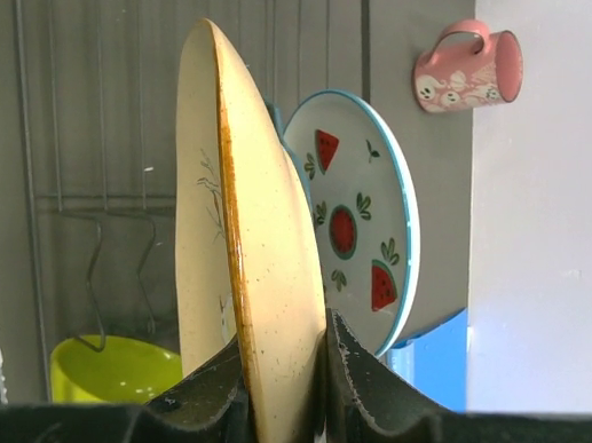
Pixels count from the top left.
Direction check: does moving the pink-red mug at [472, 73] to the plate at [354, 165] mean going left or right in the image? left
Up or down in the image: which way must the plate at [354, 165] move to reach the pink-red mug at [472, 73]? up
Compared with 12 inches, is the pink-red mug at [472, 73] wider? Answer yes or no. No.
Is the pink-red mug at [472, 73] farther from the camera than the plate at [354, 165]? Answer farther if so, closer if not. farther
